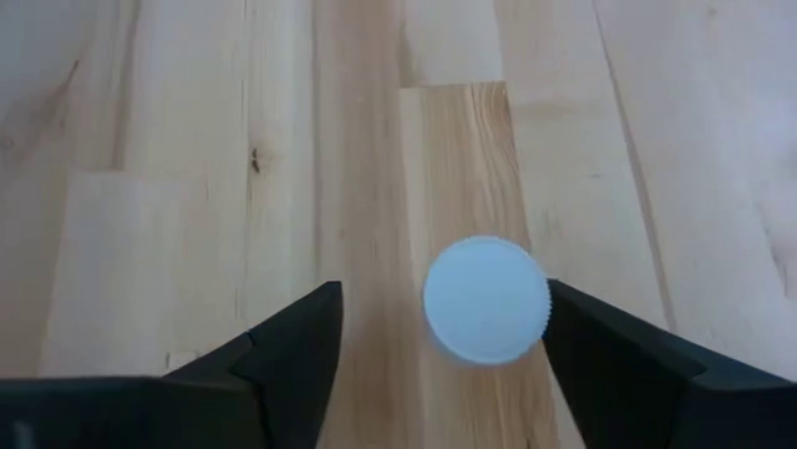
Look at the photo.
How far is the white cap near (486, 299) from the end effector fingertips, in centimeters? The white cap near (486, 299) is 3.0 cm away.
